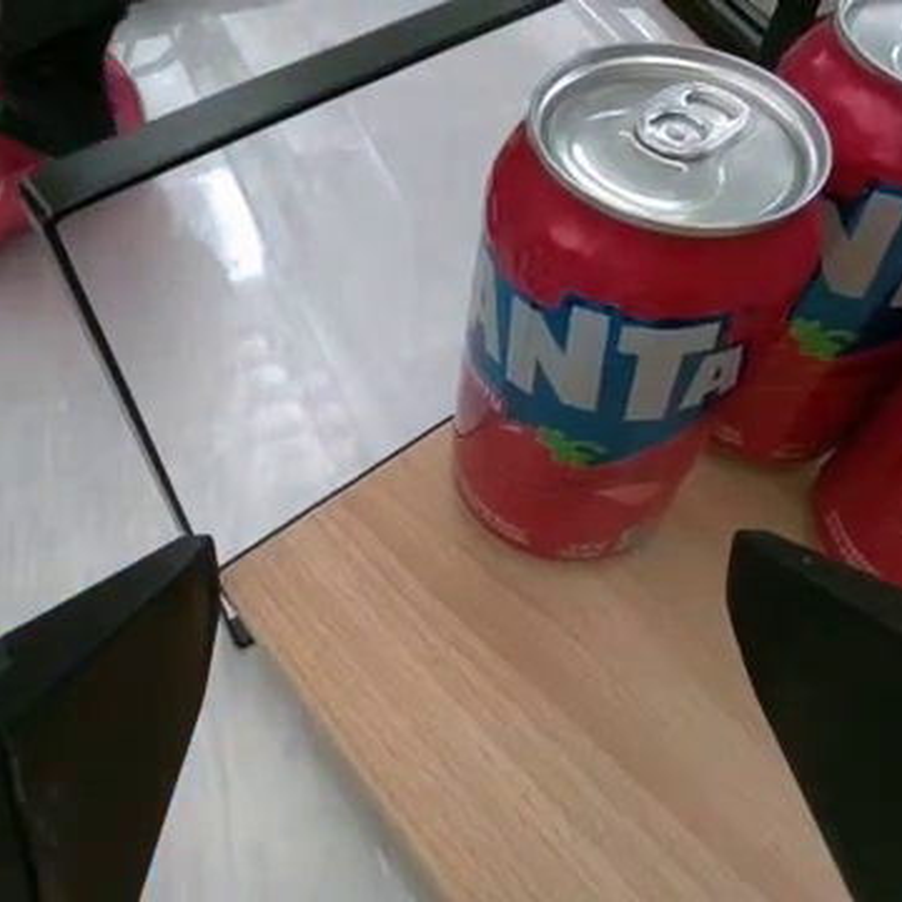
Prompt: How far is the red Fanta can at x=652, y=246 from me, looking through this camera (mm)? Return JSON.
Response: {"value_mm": 141}

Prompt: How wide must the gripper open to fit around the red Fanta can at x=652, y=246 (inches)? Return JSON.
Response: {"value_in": 2.3}

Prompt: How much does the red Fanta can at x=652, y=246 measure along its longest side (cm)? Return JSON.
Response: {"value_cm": 12.5}

